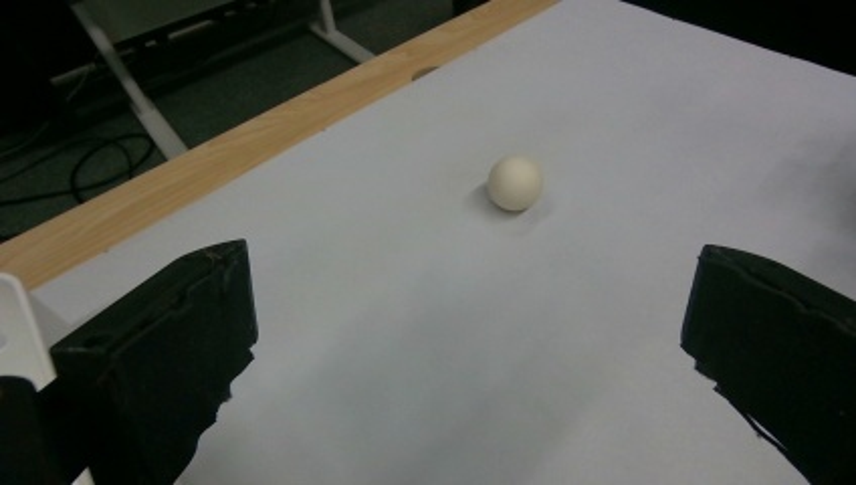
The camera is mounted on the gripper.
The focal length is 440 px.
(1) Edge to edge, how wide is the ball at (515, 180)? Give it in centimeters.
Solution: ~3.9 cm.
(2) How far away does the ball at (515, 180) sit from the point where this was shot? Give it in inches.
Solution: ~12.1 in.
